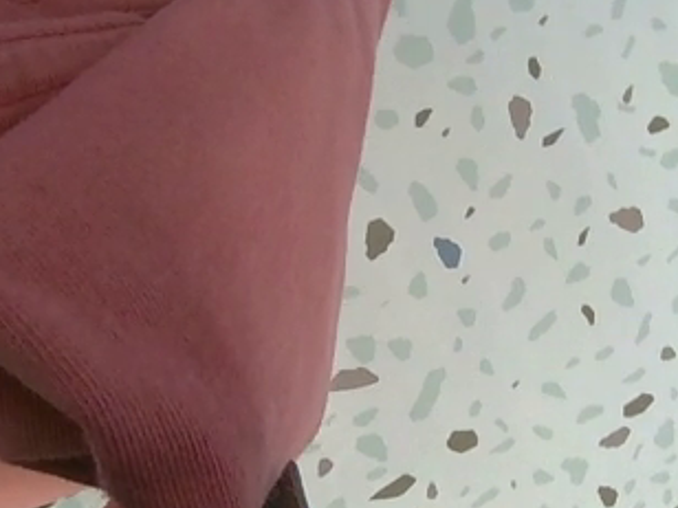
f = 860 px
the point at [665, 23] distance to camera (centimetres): 43.2
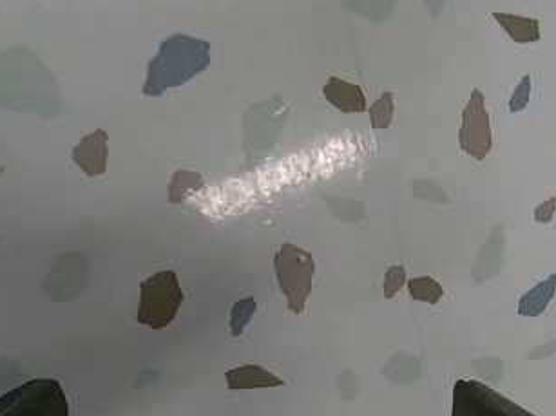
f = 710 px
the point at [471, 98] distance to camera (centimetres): 21.4
